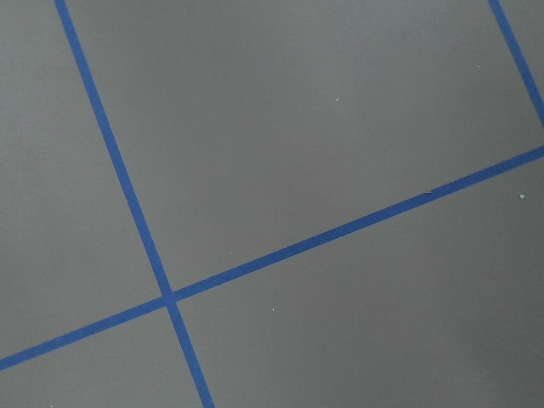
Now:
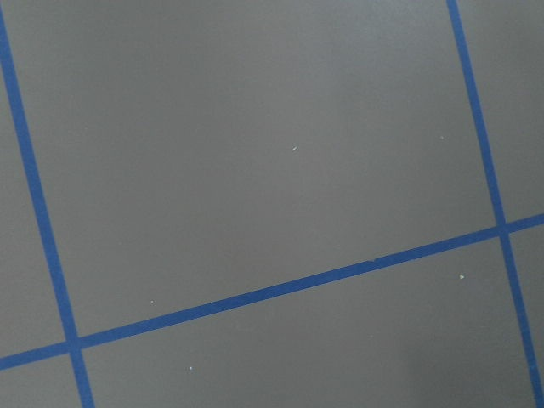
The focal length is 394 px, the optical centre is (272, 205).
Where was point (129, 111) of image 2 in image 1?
[189, 90]
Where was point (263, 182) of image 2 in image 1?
[314, 133]
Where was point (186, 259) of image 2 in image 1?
[255, 212]
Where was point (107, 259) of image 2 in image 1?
[187, 220]
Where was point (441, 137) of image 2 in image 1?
[478, 66]
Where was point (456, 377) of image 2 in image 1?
[533, 296]
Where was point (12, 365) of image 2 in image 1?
[120, 322]
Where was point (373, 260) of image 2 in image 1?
[430, 191]
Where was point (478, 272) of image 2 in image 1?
[539, 190]
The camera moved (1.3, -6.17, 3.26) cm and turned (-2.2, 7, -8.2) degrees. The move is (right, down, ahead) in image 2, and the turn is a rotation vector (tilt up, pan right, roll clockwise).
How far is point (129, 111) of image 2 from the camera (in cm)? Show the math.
In image 1: (189, 90)
Lens distortion: small
Corrected for the turn = (189, 90) rotated by (2.2, -7, 8.2) degrees = (155, 55)
Parallax in y = 55 - 111 = -56 px
Pixels from centre = 55 - 205 = -150 px
Depth = (focal length * move down - pixels from centre * move ahead) / parallax = (394 * (-6.17) - (-150) * 3.26) / (-56) = (-2430.98 - (-489)) / (-56) = -1941.98 / (-56) = 34.7 cm
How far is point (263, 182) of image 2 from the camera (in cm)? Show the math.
In image 1: (314, 133)
Lens distortion: small
Corrected for the turn = (314, 133) rotated by (2.2, -7, 8.2) degrees = (277, 121)
Parallax in y = 121 - 182 = -61 px
Pixels from centre = 121 - 205 = -84 px
Depth = (focal length * move down - pixels from centre * move ahead) / parallax = (394 * (-6.17) - (-84) * 3.26) / (-61) = (-2430.98 - (-273.84)) / (-61) = -2157.14 / (-61) = 35.4 cm
